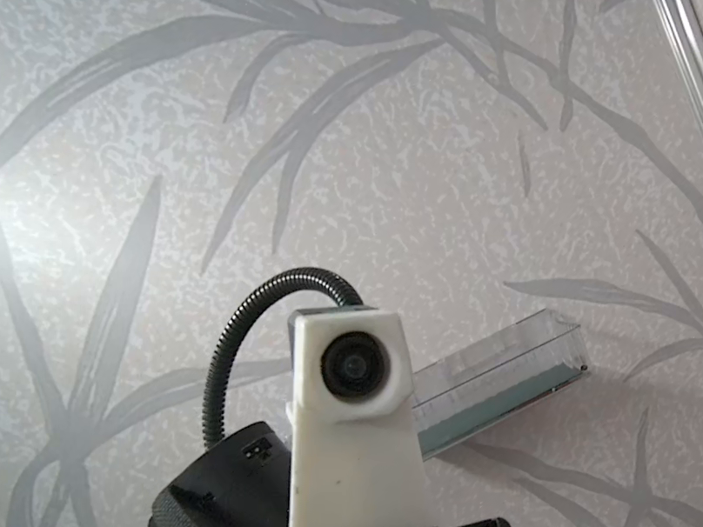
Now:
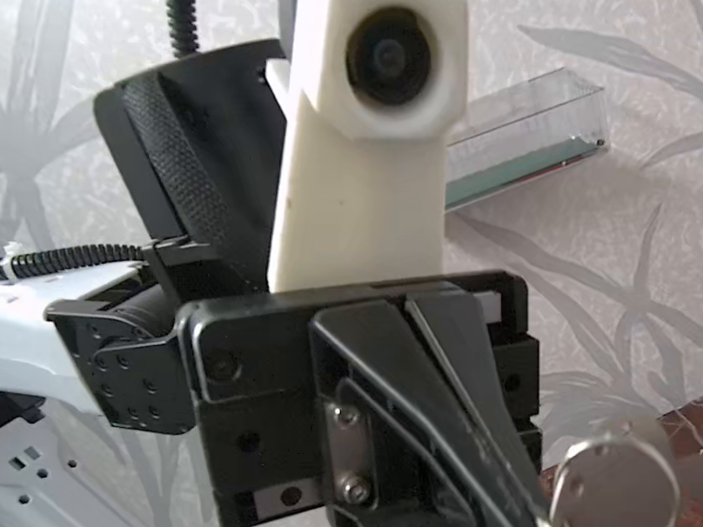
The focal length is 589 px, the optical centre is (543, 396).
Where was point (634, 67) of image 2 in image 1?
[607, 299]
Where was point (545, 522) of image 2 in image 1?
moved
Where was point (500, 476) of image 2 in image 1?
moved
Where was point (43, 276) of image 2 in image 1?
moved
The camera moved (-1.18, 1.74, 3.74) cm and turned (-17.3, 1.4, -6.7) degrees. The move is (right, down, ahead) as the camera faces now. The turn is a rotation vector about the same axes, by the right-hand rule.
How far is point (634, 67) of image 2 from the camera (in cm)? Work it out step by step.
In image 1: (607, 299)
Lens distortion: small, but non-square pixels can throw off triangulation
Depth ≈ 66.9 cm
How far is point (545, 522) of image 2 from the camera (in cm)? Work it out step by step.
In image 1: it moved, so can't triangulate
Depth ≈ 11.3 cm
